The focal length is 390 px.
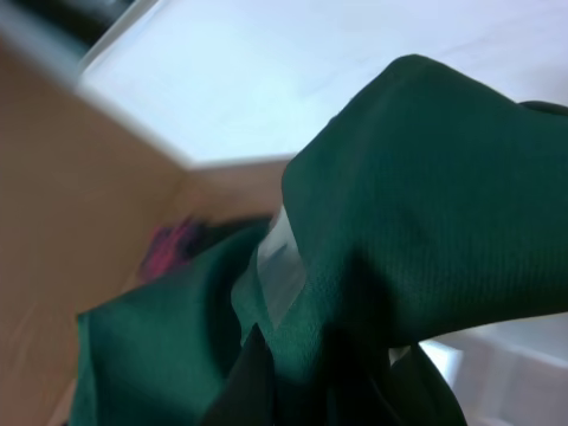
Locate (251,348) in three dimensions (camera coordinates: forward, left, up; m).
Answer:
(0.081, 0.007, -0.028)

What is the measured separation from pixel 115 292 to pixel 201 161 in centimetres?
41.9

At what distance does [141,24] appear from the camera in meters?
0.62

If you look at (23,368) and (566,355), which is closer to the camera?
(566,355)

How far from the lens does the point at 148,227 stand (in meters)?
1.05

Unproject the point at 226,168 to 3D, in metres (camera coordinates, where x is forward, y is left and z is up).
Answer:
(0.980, 0.144, 0.112)

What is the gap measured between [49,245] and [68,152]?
221mm

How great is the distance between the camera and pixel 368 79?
490mm

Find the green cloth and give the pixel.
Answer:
(459, 238)

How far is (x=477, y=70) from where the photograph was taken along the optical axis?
0.40 metres

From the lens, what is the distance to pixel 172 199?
1.08 m

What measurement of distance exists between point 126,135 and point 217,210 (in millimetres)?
317

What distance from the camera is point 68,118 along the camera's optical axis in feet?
2.93

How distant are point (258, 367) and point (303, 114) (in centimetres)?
60.1

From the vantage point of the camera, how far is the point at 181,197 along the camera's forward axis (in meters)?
1.09

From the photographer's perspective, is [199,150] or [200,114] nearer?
[200,114]

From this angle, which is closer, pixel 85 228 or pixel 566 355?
pixel 566 355

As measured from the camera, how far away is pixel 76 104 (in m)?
0.90
